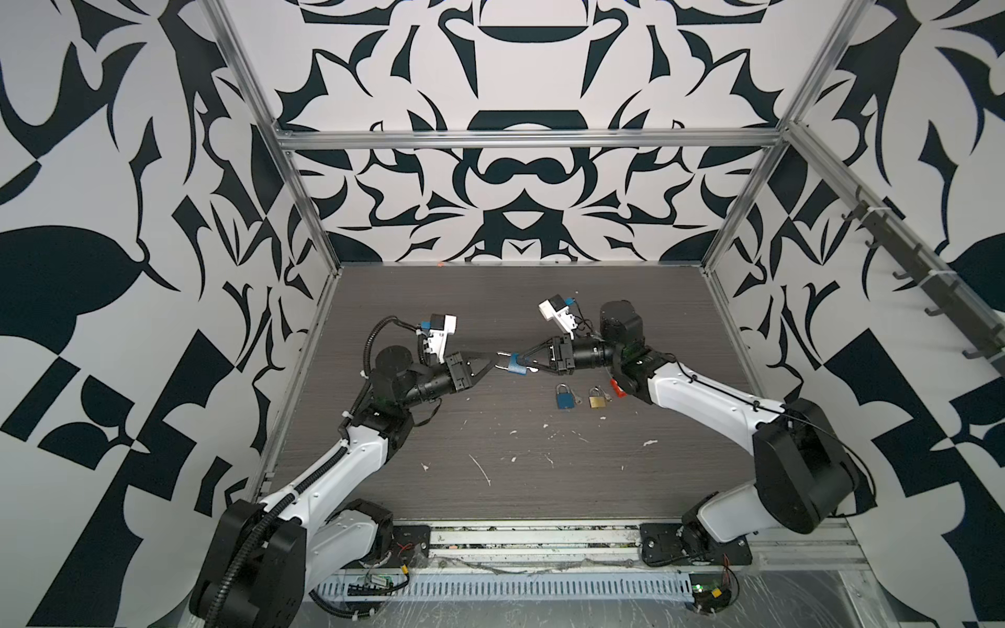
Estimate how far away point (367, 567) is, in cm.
72.7
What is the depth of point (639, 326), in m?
0.65
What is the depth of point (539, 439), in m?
0.90
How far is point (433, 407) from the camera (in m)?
0.70
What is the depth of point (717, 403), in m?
0.53
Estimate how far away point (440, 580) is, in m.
0.72
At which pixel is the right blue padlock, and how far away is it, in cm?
(565, 401), 95.7 cm
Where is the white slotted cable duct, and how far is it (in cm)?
(648, 584), 72.4 cm
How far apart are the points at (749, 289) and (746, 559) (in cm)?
66.9
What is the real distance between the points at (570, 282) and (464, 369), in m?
0.66
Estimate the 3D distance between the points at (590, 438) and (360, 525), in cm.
50.6
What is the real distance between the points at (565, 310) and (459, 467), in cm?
41.8
